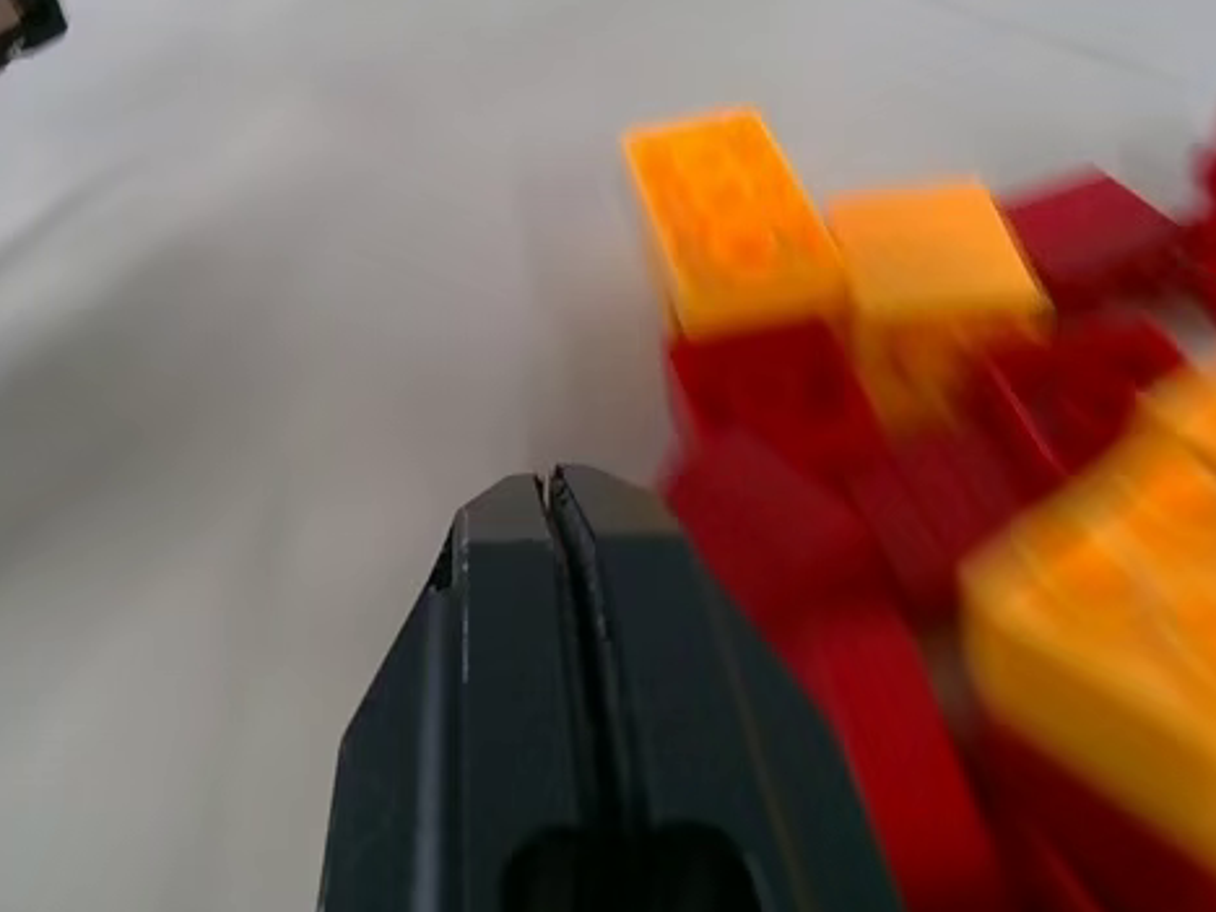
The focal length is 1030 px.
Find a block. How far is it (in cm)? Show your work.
Pixel: (747, 253)
Edge pixels: (655, 244), (811, 202)
Size in pixels = √((811 − 655)² + (244 − 202)²) = 162 px
Real size ≈ 3.0 cm
Depth = focal length × real size ÷ size in pixels = 1030 × 3.0 ÷ 162 = 19.1 cm
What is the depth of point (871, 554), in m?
0.151
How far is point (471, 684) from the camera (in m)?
0.063
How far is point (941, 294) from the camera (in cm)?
17.6
